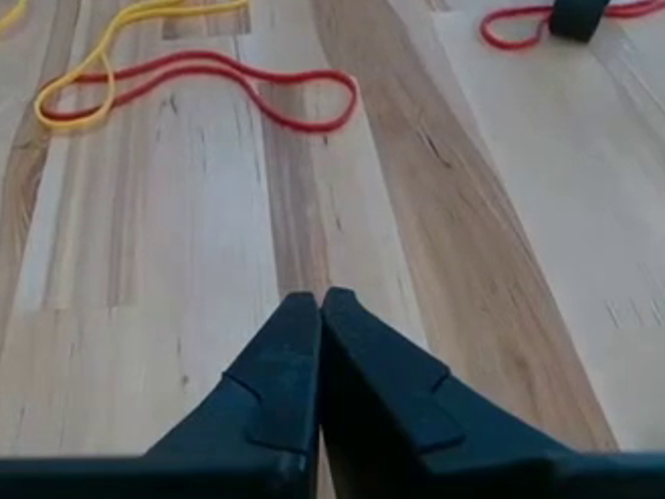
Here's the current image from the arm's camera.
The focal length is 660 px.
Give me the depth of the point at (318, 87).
Approximately 0.285 metres.
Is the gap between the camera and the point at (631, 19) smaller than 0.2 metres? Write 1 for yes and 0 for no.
0
